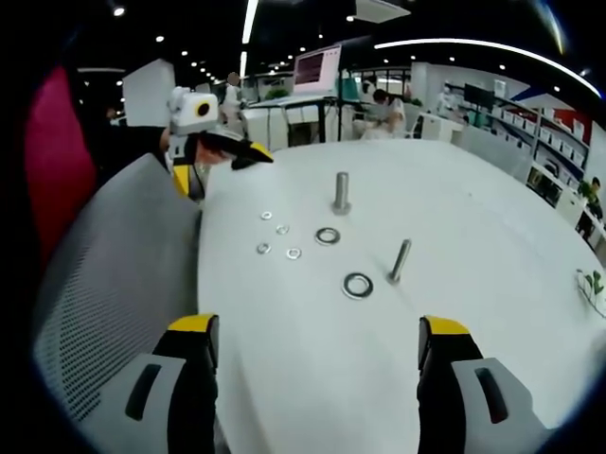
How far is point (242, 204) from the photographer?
1.187 feet

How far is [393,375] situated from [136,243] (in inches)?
11.68

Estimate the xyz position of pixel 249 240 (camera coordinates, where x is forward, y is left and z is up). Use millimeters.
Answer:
(281, 87, -14)

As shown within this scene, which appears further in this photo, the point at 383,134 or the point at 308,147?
the point at 383,134

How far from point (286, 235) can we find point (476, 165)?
85.7 centimetres

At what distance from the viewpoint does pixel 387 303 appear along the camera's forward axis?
7.64 inches

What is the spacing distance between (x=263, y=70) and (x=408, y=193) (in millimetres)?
5042

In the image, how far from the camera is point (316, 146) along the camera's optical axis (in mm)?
655

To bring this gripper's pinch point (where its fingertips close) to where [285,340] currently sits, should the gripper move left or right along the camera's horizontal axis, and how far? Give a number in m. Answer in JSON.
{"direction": "left", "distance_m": 0.027}

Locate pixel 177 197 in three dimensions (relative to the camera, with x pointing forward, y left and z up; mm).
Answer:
(298, 234, 60)

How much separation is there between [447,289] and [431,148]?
763 millimetres

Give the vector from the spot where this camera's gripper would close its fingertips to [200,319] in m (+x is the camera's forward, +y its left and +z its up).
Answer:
(-0.045, 0.057, 0.019)

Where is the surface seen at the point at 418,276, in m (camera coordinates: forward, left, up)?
(0.217, -0.134, -0.056)

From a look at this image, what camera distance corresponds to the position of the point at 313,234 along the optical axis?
288mm

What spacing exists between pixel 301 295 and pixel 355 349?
8.2 cm

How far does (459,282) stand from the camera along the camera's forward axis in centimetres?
20.1

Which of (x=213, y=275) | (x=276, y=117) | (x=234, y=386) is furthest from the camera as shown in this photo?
(x=276, y=117)

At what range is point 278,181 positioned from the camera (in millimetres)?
434

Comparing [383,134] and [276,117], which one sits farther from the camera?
[383,134]

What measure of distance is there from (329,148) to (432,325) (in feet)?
2.105

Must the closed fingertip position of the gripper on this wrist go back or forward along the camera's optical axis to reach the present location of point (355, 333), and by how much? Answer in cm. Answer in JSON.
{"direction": "forward", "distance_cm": 4.6}

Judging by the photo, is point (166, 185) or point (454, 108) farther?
point (454, 108)

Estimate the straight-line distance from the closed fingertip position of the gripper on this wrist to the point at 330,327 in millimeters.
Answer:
63

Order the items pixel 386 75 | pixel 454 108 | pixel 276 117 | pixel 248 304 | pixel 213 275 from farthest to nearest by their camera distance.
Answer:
pixel 386 75, pixel 454 108, pixel 276 117, pixel 213 275, pixel 248 304

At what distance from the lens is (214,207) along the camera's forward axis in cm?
36.2

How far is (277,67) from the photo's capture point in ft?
11.798

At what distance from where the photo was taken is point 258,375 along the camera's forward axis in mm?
141
